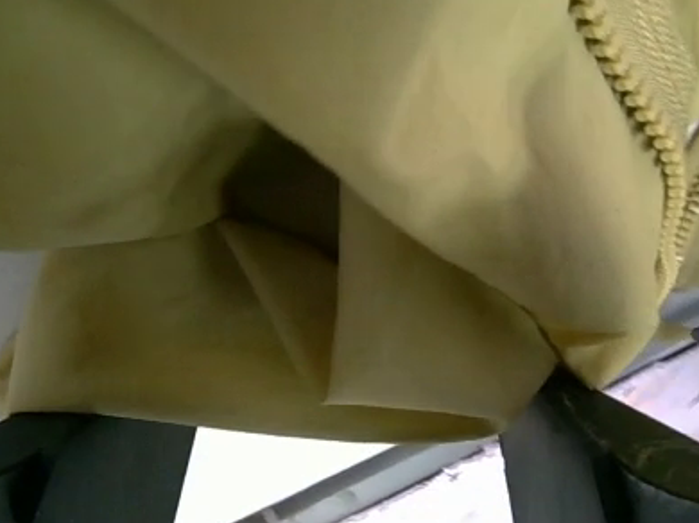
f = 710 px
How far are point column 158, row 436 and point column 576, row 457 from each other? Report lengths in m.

About 0.072 m.

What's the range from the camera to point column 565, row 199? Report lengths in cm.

About 9.7 cm.

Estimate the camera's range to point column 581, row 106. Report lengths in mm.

About 93 mm.

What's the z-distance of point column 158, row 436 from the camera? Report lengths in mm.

About 124 mm.

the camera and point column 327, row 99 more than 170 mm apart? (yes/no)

No.

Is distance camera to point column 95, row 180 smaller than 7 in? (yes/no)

Yes.

